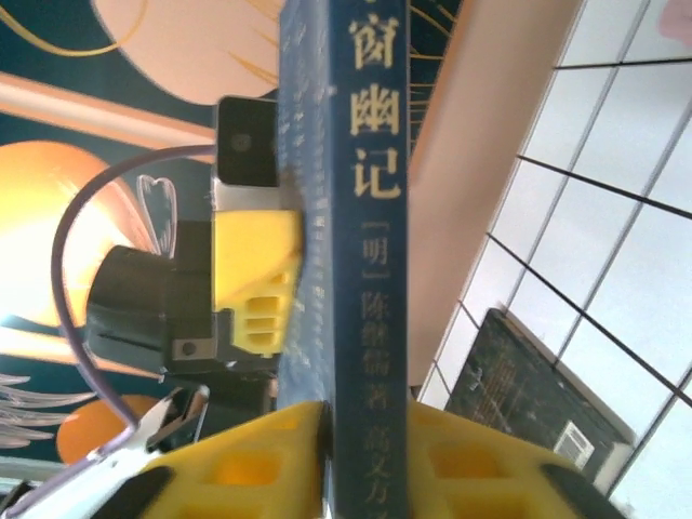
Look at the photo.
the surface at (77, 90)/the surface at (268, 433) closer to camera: The surface at (268, 433).
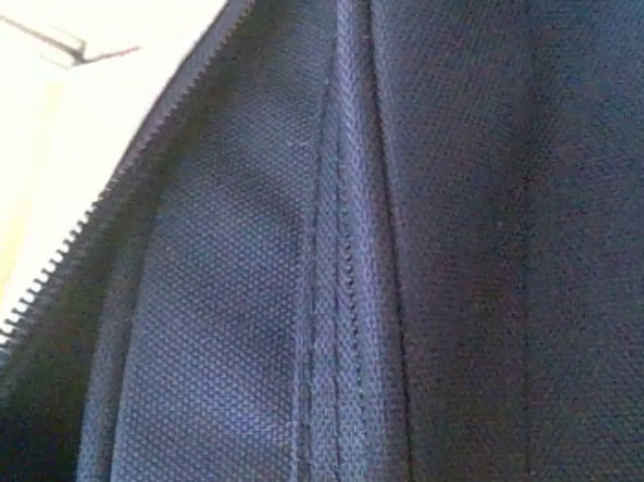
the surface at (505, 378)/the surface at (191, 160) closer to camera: The surface at (505, 378).
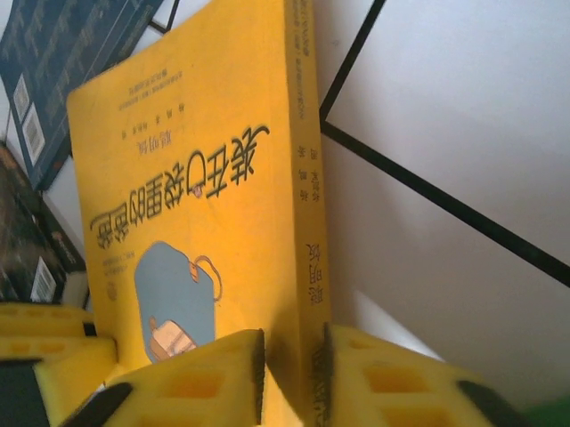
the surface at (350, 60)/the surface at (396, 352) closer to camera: The surface at (396, 352).
